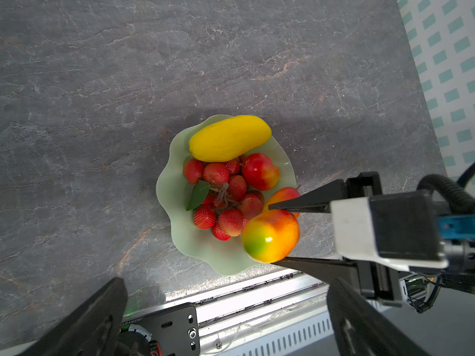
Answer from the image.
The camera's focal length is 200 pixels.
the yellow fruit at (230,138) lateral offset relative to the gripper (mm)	right by 11
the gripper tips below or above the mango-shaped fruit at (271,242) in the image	below
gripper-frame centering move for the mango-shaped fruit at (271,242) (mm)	right by 44, then down by 48
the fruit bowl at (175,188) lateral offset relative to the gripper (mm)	left by 70
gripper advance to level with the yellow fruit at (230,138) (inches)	8.4
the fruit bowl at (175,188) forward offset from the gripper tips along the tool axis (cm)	19.9
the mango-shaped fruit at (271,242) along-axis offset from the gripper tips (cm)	8.0
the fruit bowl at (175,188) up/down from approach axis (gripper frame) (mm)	down by 63
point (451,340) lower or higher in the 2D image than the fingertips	lower
